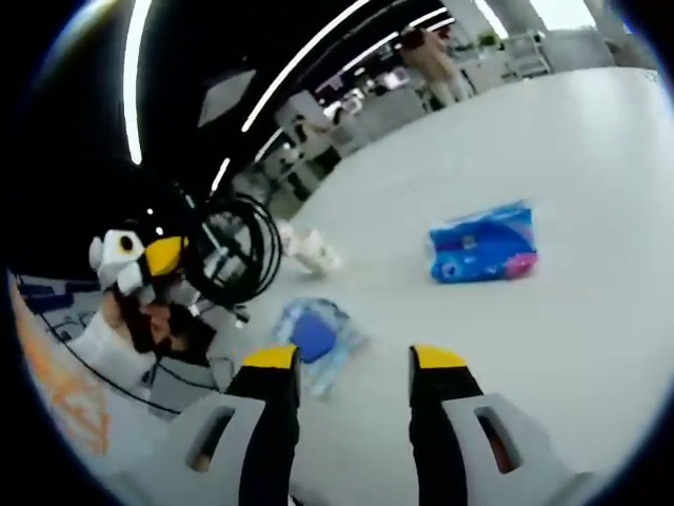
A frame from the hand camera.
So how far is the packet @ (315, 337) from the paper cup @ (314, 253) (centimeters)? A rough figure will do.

15 centimeters

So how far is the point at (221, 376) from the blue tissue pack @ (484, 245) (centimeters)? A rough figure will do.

61 centimeters

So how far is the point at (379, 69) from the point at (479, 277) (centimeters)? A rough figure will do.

352 centimeters

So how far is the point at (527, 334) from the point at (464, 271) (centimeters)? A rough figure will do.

10 centimeters

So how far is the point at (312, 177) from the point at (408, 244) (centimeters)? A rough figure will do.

444 centimeters

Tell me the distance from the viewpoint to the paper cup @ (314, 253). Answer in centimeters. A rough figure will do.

40 centimeters

